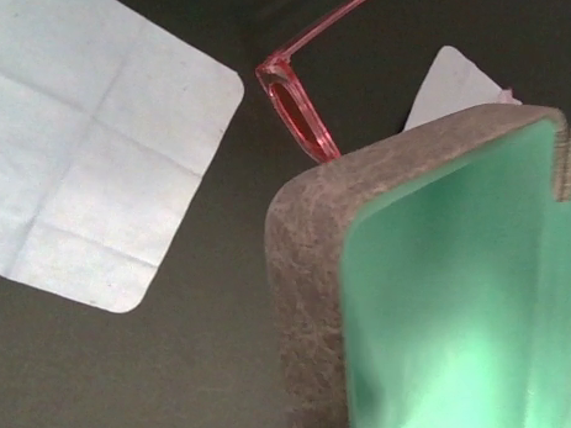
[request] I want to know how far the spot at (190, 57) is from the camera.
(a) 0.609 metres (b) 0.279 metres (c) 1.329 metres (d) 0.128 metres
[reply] (b) 0.279 metres
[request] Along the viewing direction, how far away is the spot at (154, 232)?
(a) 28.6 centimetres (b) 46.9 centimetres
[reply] (a) 28.6 centimetres
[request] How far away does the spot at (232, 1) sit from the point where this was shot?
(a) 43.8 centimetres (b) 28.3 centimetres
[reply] (b) 28.3 centimetres
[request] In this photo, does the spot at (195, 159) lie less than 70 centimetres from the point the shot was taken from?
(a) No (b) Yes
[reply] (b) Yes
